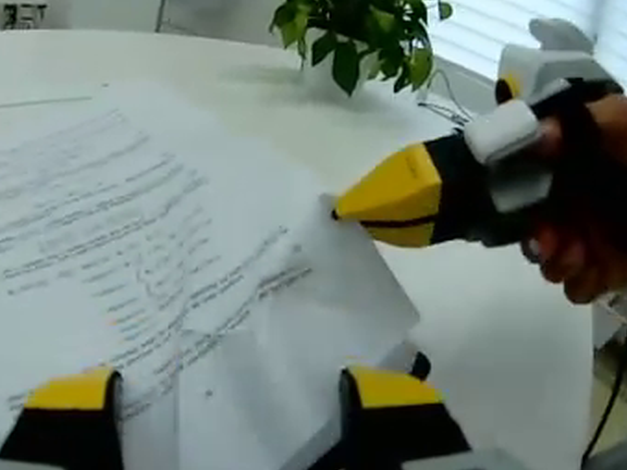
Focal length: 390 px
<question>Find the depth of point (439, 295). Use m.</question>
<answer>0.27 m</answer>
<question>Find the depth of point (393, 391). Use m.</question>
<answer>0.09 m</answer>
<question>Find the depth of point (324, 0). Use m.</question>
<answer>0.66 m</answer>
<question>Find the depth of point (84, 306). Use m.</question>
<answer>0.15 m</answer>
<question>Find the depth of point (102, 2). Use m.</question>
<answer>2.01 m</answer>
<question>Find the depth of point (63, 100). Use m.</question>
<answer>0.35 m</answer>
